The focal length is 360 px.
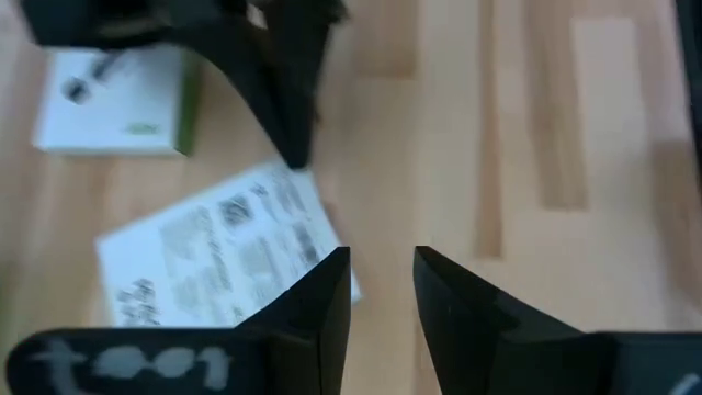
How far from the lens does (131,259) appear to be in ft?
0.634

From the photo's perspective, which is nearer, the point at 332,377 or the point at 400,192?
the point at 332,377

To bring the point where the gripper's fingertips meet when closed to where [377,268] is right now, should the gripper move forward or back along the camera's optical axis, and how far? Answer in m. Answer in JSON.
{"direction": "forward", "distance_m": 0.071}

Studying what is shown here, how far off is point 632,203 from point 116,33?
0.847 feet

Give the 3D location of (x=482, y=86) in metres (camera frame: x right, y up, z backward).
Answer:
(0.070, 0.063, -0.193)

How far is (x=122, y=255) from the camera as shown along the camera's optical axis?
19.5 centimetres

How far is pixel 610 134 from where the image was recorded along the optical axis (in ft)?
0.594

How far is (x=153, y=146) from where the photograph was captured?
19.3 centimetres

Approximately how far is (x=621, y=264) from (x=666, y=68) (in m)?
0.107

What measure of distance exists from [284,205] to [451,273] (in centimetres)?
12.2

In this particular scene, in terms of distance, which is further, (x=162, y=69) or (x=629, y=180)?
(x=162, y=69)

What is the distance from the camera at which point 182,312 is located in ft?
0.597

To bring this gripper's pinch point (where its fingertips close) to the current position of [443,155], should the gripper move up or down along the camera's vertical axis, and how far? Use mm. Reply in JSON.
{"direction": "up", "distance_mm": 43}

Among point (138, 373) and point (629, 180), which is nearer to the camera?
point (138, 373)

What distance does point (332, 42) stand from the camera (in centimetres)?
20.8

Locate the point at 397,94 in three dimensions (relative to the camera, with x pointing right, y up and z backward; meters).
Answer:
(0.024, 0.059, -0.197)

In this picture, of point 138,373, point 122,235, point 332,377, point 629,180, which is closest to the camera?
point 138,373

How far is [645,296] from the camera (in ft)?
0.544

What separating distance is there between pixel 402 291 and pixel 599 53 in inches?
6.54

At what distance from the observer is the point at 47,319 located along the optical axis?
19.2 centimetres

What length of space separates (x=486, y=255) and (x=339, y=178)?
0.085m

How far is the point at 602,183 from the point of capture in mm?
177

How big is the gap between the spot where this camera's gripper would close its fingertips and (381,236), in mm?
74

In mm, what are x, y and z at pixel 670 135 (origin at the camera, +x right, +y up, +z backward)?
(160, 33, -178)

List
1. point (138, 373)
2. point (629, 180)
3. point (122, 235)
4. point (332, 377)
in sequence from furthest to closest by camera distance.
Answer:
point (122, 235)
point (629, 180)
point (332, 377)
point (138, 373)

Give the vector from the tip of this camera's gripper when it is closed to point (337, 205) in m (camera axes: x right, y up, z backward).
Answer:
(-0.019, 0.017, -0.079)

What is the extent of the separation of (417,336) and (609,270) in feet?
0.321
